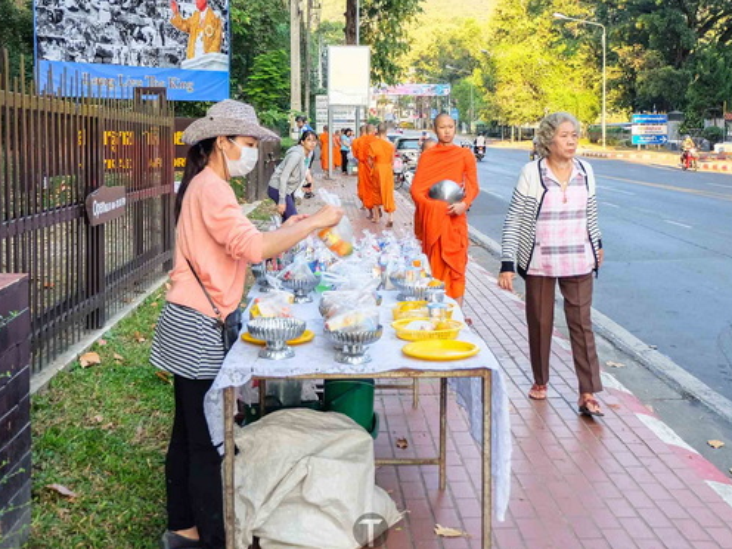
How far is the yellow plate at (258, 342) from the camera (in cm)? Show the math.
Endpoints: (239, 339), (315, 336)
True span ≈ 32.8 cm
Span in pixels = √((315 - 239)² + (339 - 336)²) = 76 px
Focal length ≈ 810 px
Depth = focal length × true span / span in pixels = 810 × 32.8 / 76 = 349.6 cm
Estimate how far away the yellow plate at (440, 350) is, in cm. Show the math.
Endpoints: (401, 351), (479, 349)
True span ≈ 32.0 cm
Span in pixels = √((479 - 401)² + (351 - 349)²) = 78 px
Depth = focal length × true span / span in pixels = 810 × 32.0 / 78 = 332.3 cm
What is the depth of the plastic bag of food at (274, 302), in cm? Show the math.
Endpoints: (249, 307), (292, 305)
True span ≈ 19.9 cm
Span in pixels = √((292 - 249)² + (307 - 305)²) = 43 px
Depth = focal length × true span / span in pixels = 810 × 19.9 / 43 = 374.9 cm
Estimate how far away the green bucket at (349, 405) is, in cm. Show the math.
Endpoints: (372, 379), (372, 437)
True span ≈ 28.9 cm
Span in pixels = 437 - 379 = 58 px
Depth = focal length × true span / span in pixels = 810 × 28.9 / 58 = 403.6 cm
